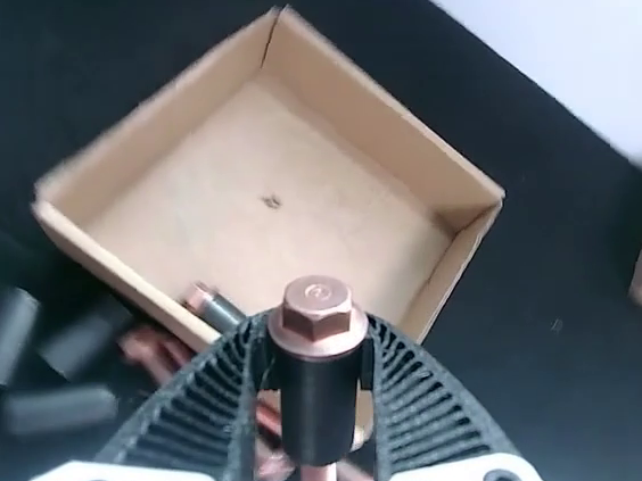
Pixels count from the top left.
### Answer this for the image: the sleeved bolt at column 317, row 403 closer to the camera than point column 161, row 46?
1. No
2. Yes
2.

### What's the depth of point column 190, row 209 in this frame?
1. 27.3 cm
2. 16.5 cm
1.

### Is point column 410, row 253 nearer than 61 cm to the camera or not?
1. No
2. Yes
2.

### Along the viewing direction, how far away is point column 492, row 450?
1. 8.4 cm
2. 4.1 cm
1.

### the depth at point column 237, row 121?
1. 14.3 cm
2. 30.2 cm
2.

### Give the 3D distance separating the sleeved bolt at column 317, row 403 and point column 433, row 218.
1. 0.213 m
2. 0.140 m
1.

